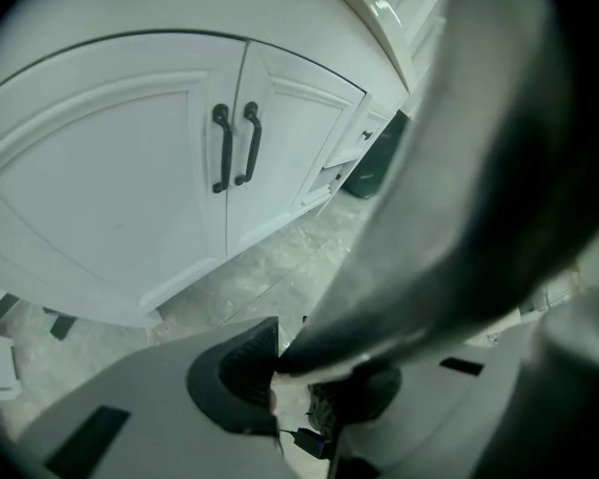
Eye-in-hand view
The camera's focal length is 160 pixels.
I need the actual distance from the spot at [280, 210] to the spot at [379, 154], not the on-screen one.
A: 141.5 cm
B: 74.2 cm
B

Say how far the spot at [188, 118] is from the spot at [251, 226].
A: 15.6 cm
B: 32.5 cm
B

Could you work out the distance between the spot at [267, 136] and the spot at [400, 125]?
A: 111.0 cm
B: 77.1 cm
B

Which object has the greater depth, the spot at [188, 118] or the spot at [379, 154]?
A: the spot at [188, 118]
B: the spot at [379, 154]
B

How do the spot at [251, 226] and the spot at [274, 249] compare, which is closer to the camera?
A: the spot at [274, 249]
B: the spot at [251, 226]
B

